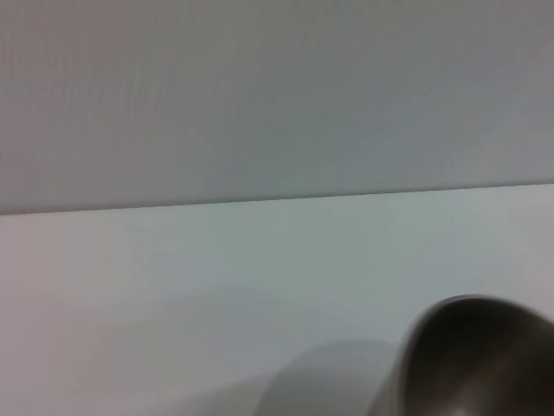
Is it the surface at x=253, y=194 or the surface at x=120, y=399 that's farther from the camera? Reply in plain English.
I'd go with the surface at x=253, y=194.
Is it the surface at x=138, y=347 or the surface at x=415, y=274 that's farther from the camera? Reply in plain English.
I'd go with the surface at x=415, y=274.
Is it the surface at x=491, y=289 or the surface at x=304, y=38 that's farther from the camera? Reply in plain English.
I'd go with the surface at x=491, y=289.
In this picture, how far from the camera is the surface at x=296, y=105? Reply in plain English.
Approximately 38.5 centimetres.
